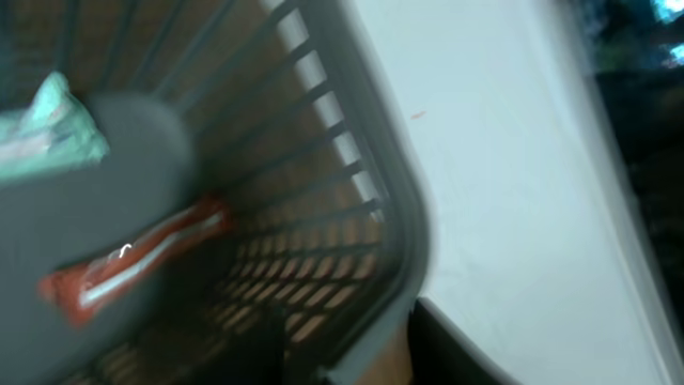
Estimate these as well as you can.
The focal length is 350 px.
[request] To avoid the basket seen at x=243, y=68, does the gripper go right or left?
[reply] right
[request] Across the image, toward the basket seen at x=243, y=68, which way does the pale green packet need to go? Left or right?
[reply] right
[request] Is advancing the gripper 11 centimeters enough to take its fingertips past the pale green packet?
[reply] nope
[request] Which way in the image, up or down, should the robot move the basket seen at x=243, y=68 to put it at the pale green packet?
[reply] down
